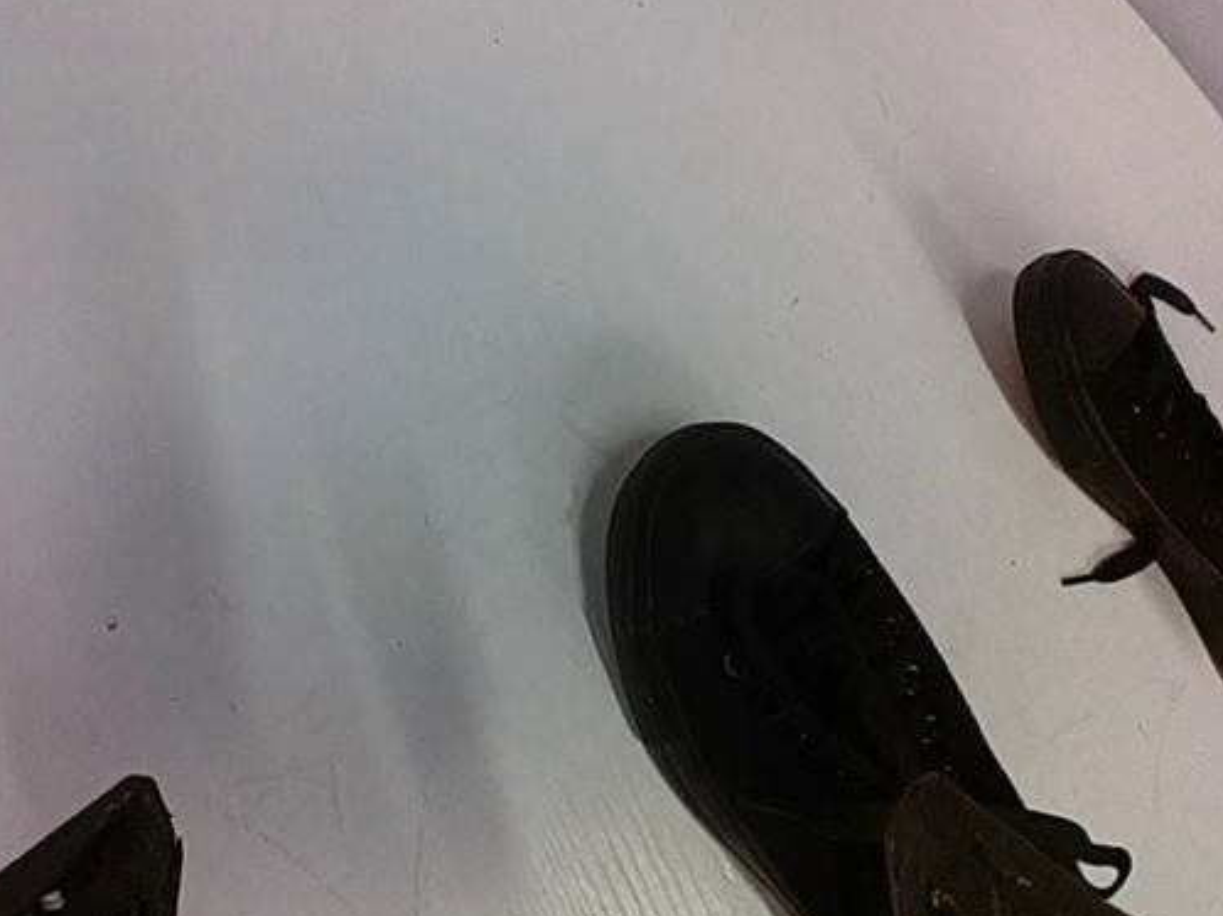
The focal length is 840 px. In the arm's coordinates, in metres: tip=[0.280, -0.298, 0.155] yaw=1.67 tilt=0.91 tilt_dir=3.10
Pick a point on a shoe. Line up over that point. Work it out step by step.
Shoe: pixel (789, 691)
Spot straight below the gripper: (451, 800)
Offset right in the picture: about 0.089 m
Offset up in the picture: about 0.028 m
Picture right, in the arm's axes = (cos(yaw), sin(yaw)) = (cos(1.67), sin(1.67)) = (-0.099, 0.995)
Picture up, in the arm's axes = (-sin(yaw), cos(yaw)) = (-0.995, -0.099)
Move = offset right * picture right + offset up * picture up = 0.089 * (-0.099, 0.995) + 0.028 * (-0.995, -0.099) = (-0.037, 0.086) m
Target = tip + move = (0.280, -0.298) + (-0.037, 0.086) = (0.243, -0.212) m
Distance to move = sqrt((-0.037)^2 + 0.086^2) = 0.094 m
Lined up before moving (within 0.02 m)? 0.094 >= 0.02, so no
